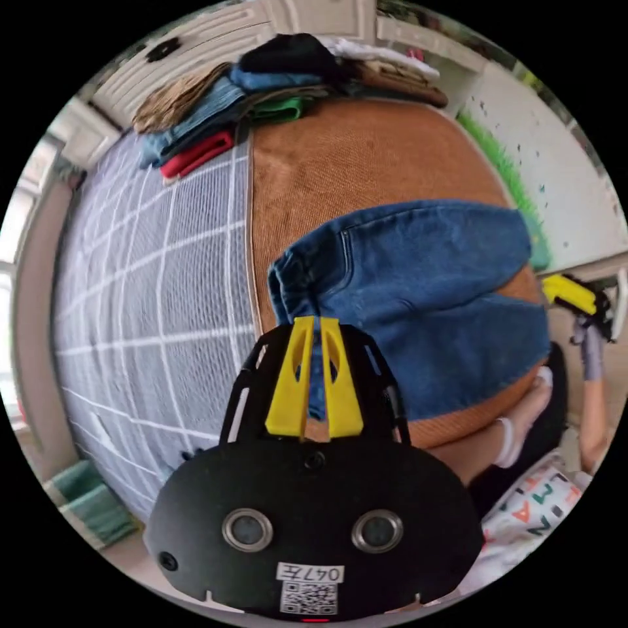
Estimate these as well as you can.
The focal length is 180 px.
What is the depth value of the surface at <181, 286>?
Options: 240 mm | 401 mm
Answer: 401 mm
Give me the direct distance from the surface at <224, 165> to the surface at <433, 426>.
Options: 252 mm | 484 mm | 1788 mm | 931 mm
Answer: 931 mm
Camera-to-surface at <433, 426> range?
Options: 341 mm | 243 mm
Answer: 341 mm
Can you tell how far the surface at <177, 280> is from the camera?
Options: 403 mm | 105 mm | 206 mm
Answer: 403 mm
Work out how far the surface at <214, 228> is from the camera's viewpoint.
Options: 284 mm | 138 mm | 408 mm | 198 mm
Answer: 408 mm
